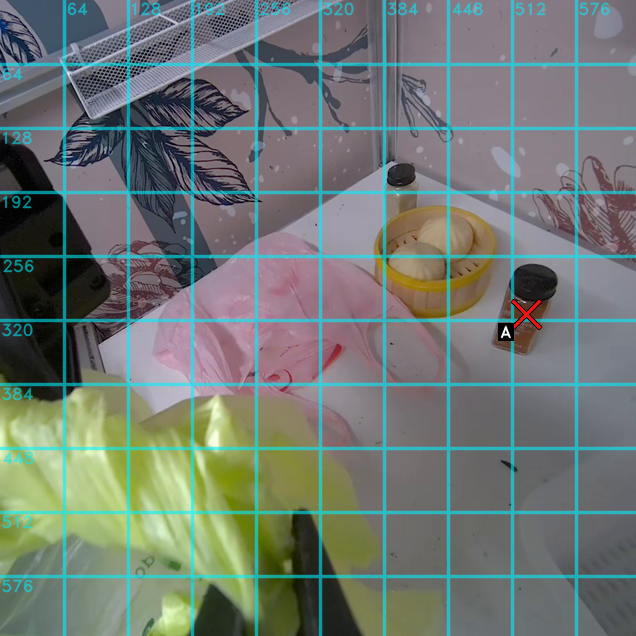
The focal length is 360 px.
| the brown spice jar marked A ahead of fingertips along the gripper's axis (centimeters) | 31 |
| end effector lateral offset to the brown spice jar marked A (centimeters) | right 29 |
